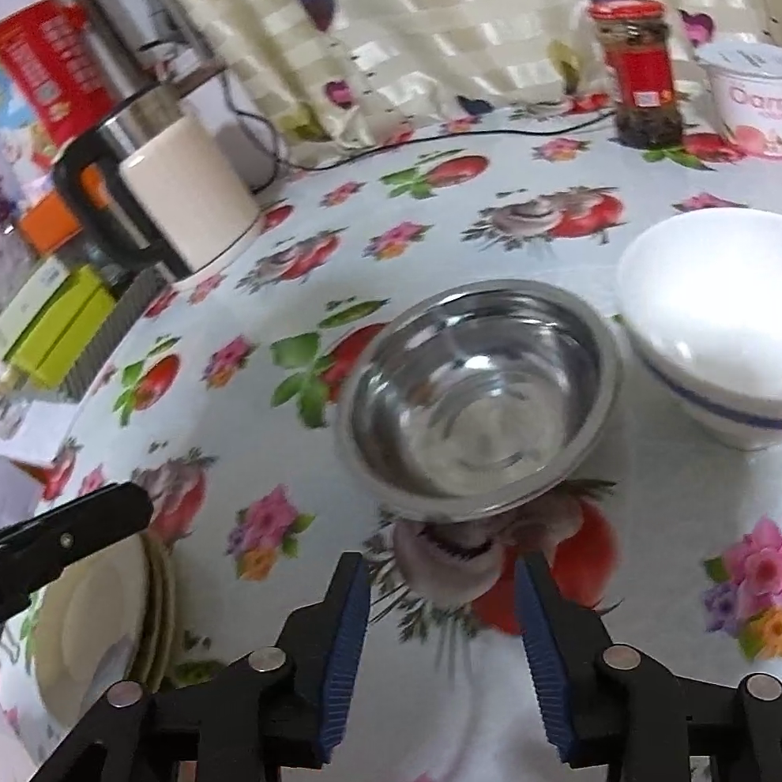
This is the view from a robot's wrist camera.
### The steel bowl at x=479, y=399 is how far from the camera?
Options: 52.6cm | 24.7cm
24.7cm

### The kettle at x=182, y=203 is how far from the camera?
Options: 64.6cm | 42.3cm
42.3cm

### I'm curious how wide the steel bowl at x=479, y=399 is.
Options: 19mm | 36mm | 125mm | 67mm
125mm

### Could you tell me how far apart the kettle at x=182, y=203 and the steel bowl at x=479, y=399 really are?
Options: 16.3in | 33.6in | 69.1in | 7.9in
16.3in

